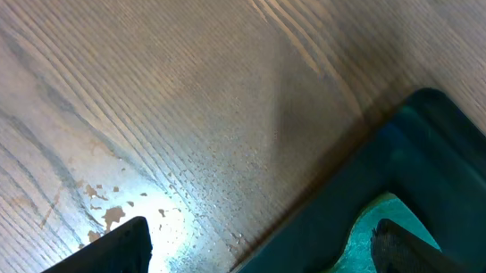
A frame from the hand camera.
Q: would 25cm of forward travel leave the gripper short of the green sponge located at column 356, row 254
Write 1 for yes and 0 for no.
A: 0
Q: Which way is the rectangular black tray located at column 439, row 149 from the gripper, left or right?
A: Right
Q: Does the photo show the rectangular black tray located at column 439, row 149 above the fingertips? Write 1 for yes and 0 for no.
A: 1
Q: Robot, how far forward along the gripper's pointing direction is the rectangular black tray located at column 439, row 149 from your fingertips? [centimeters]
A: 18cm
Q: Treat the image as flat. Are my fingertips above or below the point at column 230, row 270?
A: Above
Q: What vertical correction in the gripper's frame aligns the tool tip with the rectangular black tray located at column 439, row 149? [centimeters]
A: Down by 7cm
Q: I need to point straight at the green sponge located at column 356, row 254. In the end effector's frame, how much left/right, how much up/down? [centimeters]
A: Right by 8cm and down by 13cm
